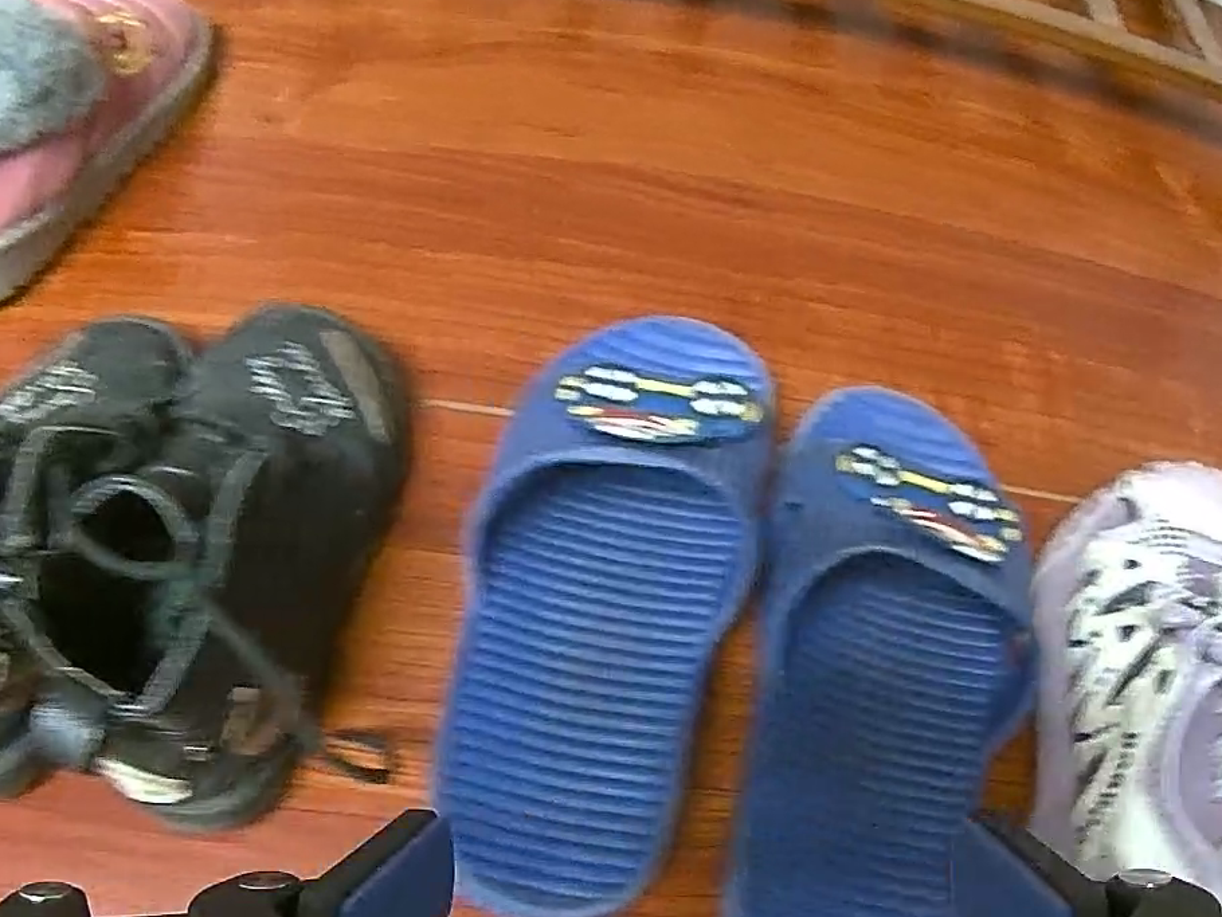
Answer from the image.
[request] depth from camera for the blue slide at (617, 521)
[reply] It's 11.6 inches away.
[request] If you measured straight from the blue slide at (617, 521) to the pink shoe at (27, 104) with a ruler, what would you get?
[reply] About 10.8 inches, straight-line.
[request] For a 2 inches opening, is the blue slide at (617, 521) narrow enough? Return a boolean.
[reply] False
